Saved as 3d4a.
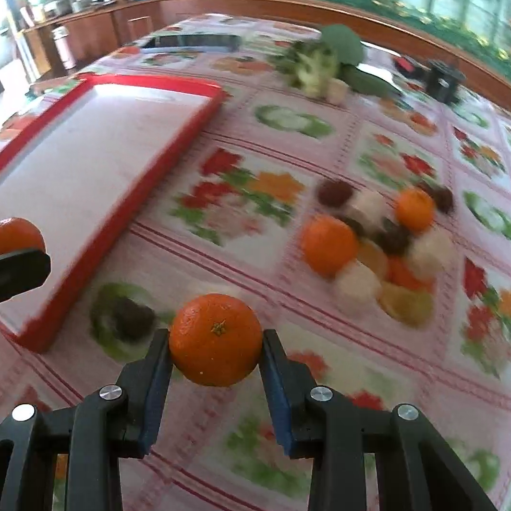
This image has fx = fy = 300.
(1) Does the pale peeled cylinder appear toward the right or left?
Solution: Right
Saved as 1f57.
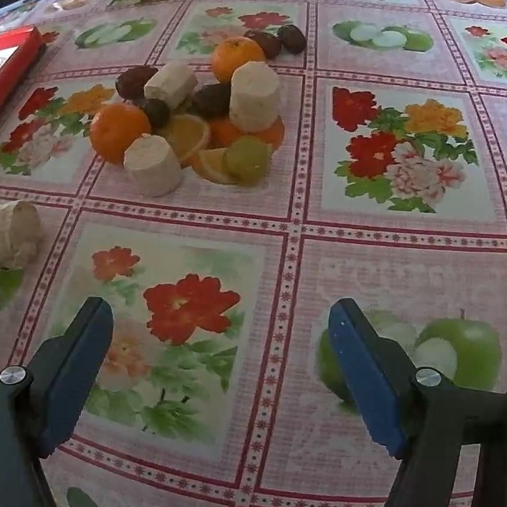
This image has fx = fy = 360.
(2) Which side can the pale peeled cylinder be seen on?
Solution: Left
